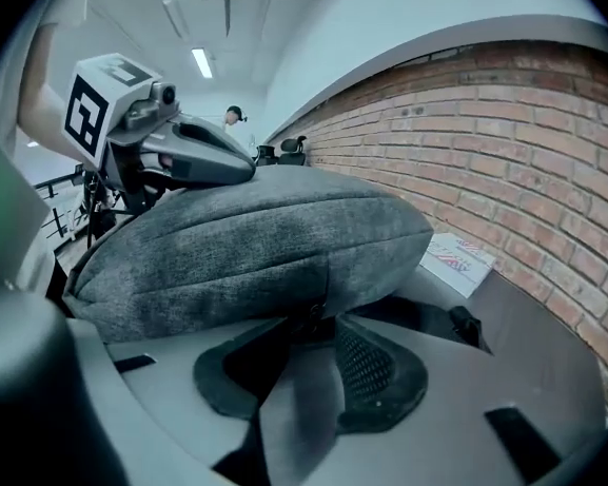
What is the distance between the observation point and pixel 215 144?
145mm

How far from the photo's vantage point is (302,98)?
1.075 m

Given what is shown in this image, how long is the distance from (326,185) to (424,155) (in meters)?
0.562

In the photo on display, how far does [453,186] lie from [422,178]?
0.405 feet

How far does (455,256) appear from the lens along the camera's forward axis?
0.856ft

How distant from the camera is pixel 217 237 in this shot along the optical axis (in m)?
0.096

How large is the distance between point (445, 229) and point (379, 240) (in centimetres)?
48.0

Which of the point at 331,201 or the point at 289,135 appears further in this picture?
the point at 289,135

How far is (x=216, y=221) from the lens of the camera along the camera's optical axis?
3.95 inches

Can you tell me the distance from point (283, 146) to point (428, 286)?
1614 mm

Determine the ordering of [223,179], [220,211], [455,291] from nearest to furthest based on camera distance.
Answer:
[220,211] → [223,179] → [455,291]

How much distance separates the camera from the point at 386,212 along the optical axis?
142 mm

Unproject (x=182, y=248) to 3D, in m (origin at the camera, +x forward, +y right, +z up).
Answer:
(0.090, -0.078, -0.004)

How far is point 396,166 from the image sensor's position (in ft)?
1.828

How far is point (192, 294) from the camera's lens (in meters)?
0.086

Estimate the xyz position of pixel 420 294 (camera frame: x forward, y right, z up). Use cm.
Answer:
(21.7, 18.9, -8.6)

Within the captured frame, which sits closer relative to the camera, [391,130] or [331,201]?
[331,201]

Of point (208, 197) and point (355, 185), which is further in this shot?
point (355, 185)

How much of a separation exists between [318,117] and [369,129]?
2.381 ft

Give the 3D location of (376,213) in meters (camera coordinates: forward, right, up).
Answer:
(0.138, 0.067, 0.027)

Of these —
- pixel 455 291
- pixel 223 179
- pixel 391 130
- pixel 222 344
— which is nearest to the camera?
pixel 222 344

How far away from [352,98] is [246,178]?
3.454ft

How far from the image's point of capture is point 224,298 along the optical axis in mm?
92
